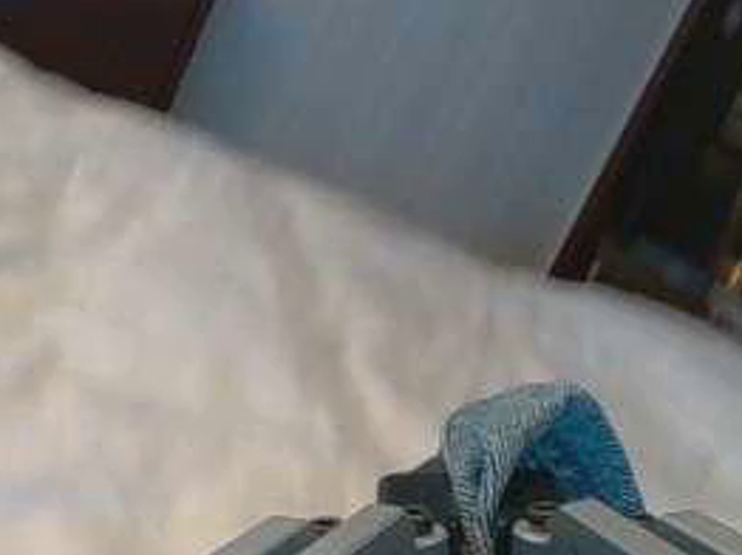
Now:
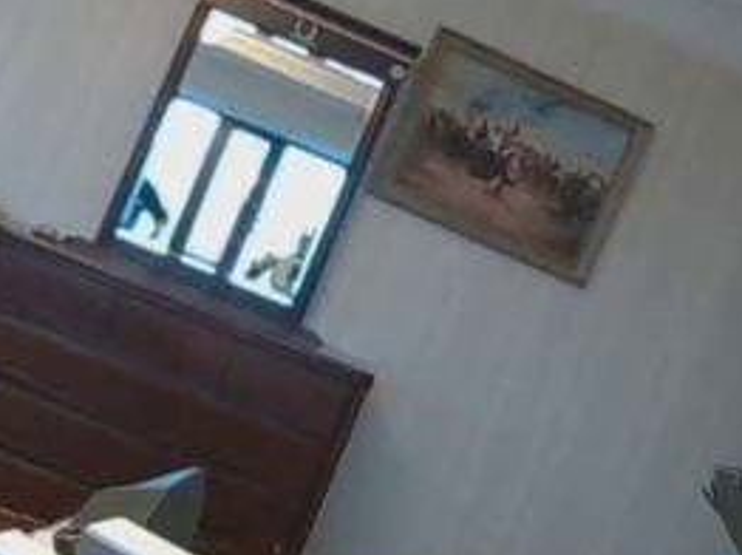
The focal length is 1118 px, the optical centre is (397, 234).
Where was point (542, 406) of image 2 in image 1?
out of view
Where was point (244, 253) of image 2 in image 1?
out of view
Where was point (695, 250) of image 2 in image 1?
out of view
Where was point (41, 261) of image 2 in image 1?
out of view
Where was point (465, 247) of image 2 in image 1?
out of view
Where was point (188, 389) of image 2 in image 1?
out of view
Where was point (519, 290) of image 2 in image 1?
out of view
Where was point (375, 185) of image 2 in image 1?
out of view
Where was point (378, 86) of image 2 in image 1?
out of view
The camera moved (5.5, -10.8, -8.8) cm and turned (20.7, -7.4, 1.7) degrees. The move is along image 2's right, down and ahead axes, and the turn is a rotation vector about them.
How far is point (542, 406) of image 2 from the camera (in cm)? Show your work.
Match in image 1: out of view, so can't triangulate
Depth ~ 369.9 cm
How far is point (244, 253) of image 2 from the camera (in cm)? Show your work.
Match in image 1: out of view, so can't triangulate
Depth ~ 355.6 cm
